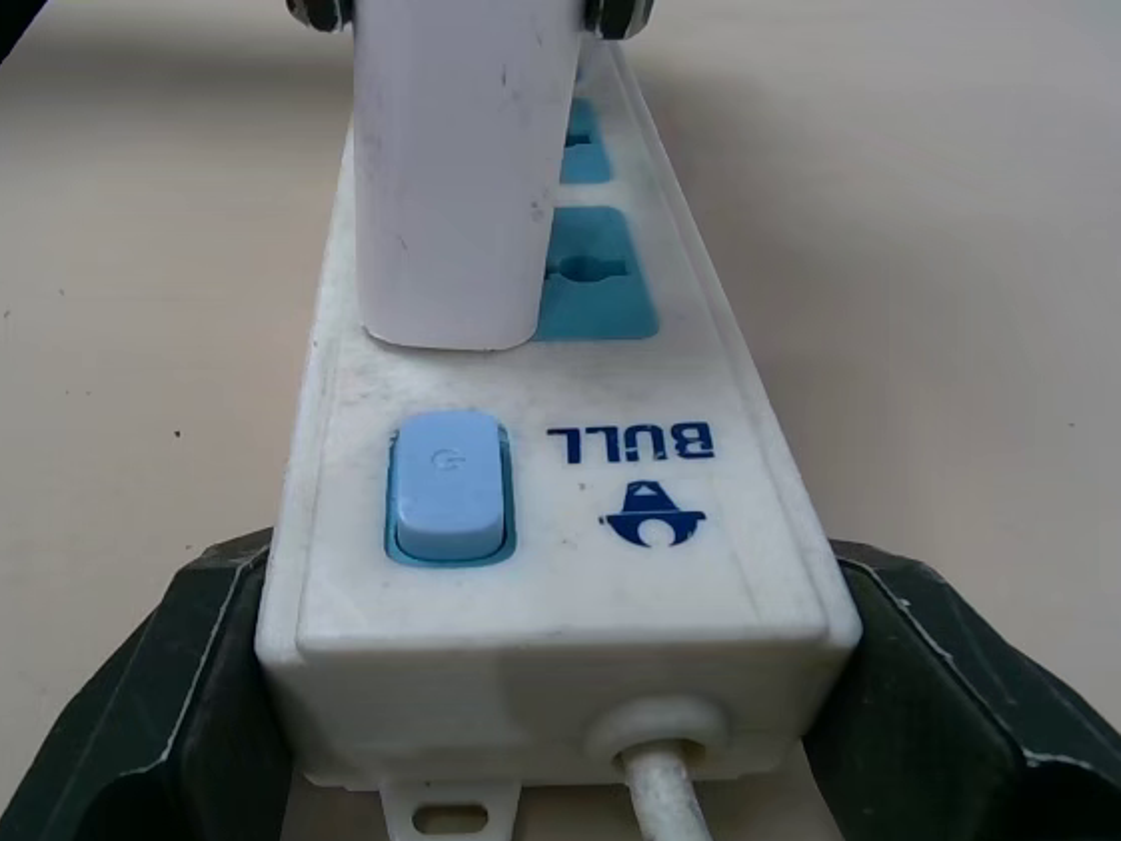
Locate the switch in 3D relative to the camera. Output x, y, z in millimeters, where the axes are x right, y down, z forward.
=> (-2, -2, 79)
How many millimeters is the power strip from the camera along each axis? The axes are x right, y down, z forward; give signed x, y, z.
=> (18, 11, 72)
